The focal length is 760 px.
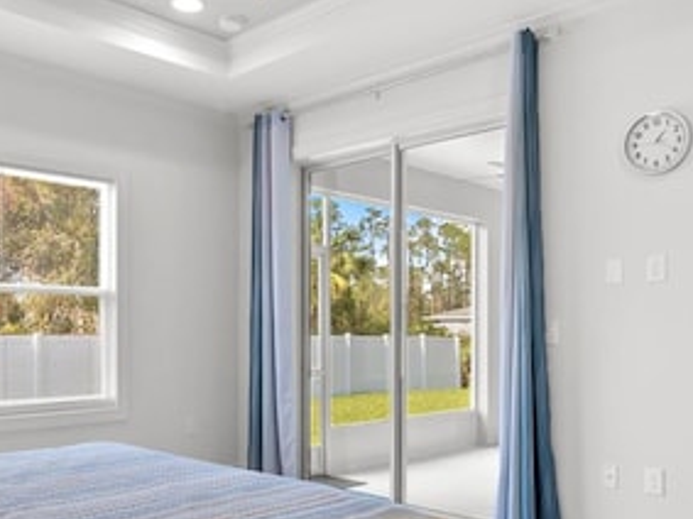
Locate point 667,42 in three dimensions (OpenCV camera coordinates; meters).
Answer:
(1.43, -0.95, 3.67)

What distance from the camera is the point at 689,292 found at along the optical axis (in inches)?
138

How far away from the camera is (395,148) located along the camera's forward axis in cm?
470

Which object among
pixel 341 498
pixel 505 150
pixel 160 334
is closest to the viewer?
pixel 341 498

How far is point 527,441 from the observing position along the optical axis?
12.3 ft

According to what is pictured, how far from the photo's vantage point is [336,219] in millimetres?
5247

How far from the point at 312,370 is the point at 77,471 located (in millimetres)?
2763

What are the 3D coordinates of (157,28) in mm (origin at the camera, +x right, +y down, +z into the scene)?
(-1057, -1267, 4326)

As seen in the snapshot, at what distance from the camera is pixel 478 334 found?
501 centimetres

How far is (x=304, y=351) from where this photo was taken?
5134mm

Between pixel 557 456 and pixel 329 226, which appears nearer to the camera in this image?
pixel 557 456

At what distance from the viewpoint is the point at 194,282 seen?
16.8ft

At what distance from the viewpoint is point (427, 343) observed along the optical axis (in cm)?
483

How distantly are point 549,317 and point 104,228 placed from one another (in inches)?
107

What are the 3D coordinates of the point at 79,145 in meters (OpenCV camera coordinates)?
(-1.60, -0.67, 4.55)

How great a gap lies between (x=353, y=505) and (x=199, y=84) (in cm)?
339

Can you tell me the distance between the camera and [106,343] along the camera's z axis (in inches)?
182

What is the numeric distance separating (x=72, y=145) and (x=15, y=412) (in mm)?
1597

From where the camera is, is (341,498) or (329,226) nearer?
(341,498)

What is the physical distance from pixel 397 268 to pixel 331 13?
151cm

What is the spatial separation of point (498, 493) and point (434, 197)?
1.93 meters

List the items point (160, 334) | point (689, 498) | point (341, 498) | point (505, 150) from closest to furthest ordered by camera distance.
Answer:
1. point (341, 498)
2. point (689, 498)
3. point (505, 150)
4. point (160, 334)

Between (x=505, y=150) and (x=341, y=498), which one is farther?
(x=505, y=150)
